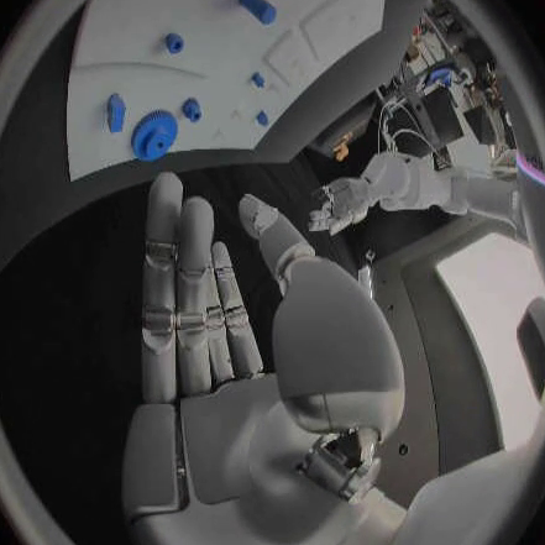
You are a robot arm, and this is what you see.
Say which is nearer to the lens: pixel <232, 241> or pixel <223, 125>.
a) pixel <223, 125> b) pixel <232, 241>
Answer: a
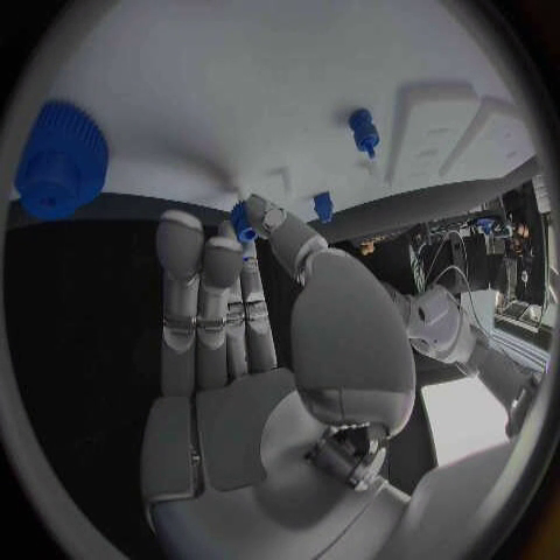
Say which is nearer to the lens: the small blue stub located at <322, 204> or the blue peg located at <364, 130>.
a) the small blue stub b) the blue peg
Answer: b
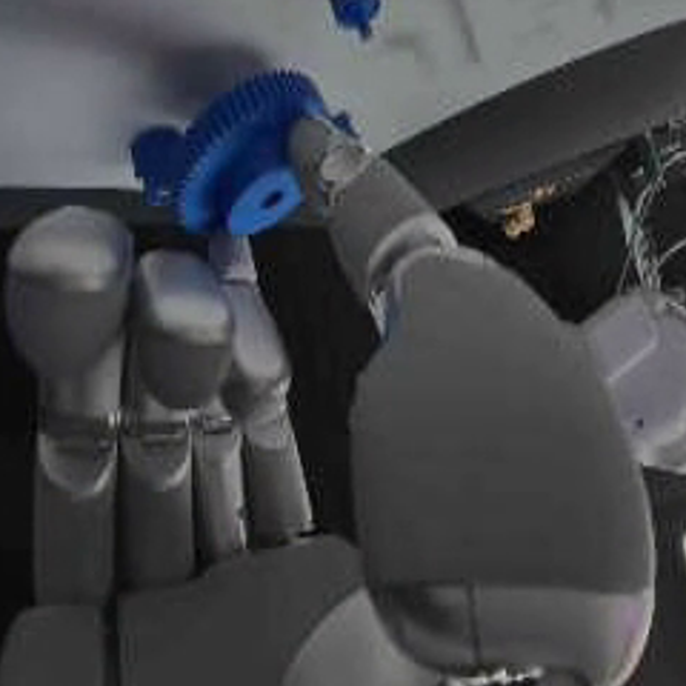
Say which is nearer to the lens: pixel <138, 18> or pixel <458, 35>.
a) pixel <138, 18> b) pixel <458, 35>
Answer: a
